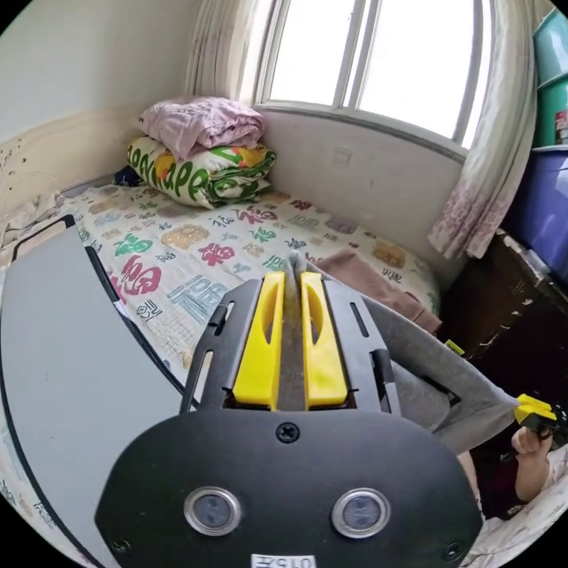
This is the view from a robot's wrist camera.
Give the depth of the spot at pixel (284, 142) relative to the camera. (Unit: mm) 1634 millimetres.
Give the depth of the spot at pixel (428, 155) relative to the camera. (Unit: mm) 1083 millimetres.
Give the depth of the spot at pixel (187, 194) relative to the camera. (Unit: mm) 1381 millimetres.
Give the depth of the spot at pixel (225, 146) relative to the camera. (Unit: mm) 1416 millimetres.
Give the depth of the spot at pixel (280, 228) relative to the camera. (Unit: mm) 1494 millimetres.
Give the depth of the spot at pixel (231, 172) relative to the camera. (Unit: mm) 1496 millimetres.
